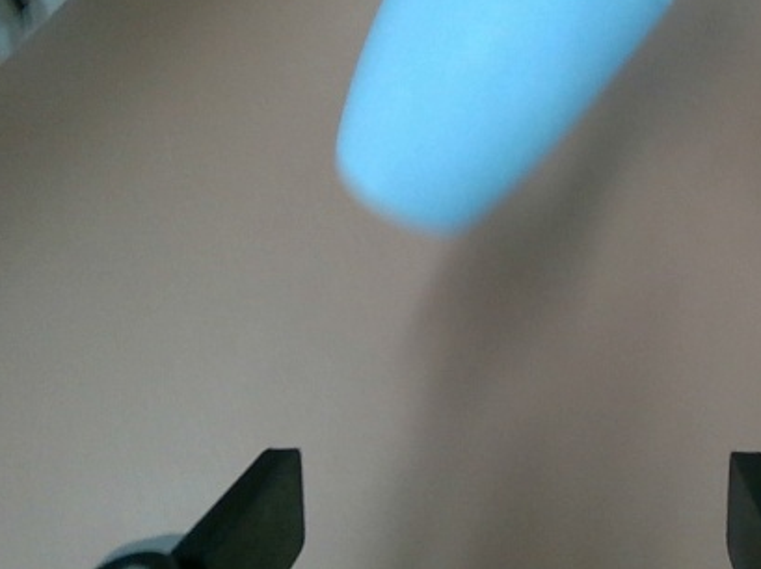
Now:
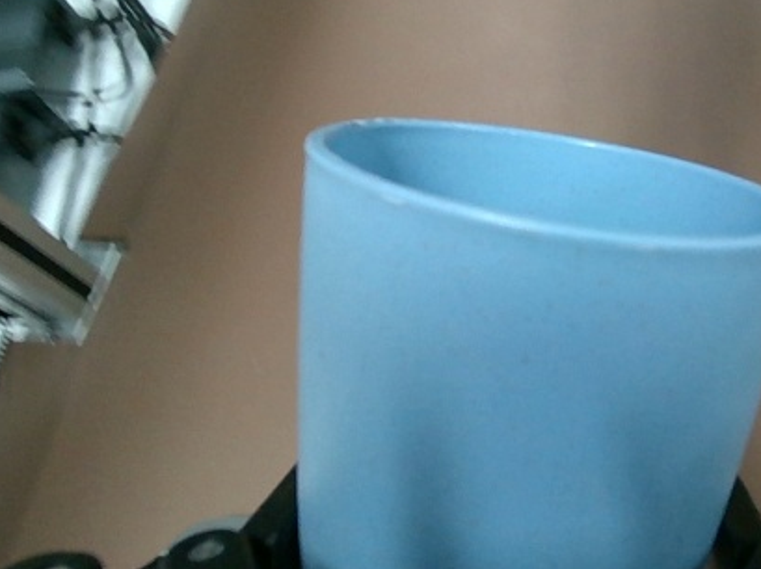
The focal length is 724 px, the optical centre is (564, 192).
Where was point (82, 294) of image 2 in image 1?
[17, 6]
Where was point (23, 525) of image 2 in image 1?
out of view
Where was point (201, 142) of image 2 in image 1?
out of view
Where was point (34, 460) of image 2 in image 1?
out of view
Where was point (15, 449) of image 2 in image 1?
out of view
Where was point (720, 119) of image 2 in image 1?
[667, 112]
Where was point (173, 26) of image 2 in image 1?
out of view
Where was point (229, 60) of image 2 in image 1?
out of view
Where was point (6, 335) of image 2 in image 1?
out of view
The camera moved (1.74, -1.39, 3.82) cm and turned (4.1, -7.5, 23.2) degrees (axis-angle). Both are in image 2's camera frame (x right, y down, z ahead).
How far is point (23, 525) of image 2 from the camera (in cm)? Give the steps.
Same point in image 1: out of view, so can't triangulate
Depth by eye ≈ 42.5 cm
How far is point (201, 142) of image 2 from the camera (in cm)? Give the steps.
Same point in image 1: out of view, so can't triangulate
Depth by eye ≈ 57.3 cm
